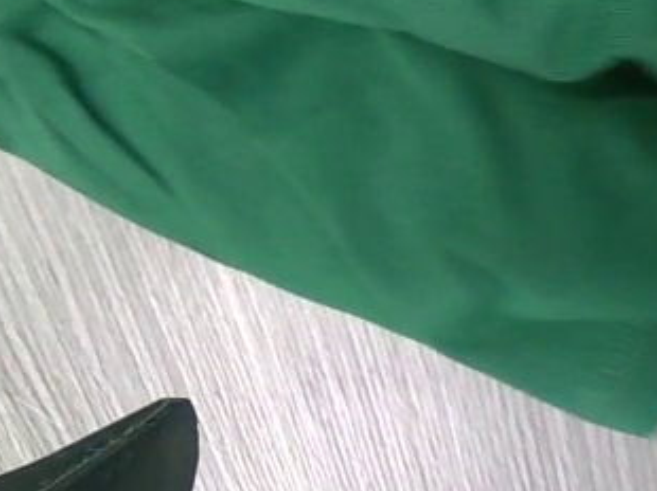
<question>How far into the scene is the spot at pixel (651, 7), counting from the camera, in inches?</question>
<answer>6 in</answer>
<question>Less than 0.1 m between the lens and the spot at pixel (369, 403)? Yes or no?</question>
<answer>No</answer>
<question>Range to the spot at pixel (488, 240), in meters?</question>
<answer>0.20 m</answer>
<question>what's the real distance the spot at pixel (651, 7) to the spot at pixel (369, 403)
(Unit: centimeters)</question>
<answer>14 cm</answer>
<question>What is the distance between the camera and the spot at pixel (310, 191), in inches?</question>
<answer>8 in</answer>
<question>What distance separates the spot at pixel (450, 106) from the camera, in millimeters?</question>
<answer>191 mm</answer>
